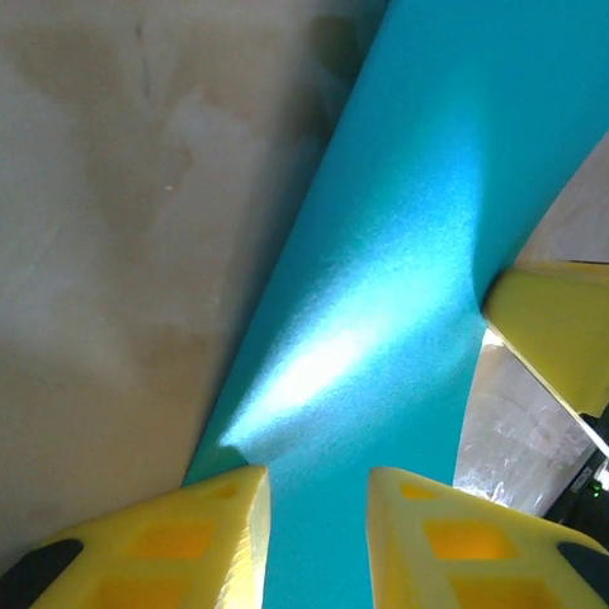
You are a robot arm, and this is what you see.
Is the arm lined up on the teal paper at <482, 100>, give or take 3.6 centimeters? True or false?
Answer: false
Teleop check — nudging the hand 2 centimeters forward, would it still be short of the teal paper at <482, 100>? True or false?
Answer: true
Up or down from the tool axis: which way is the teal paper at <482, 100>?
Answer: up
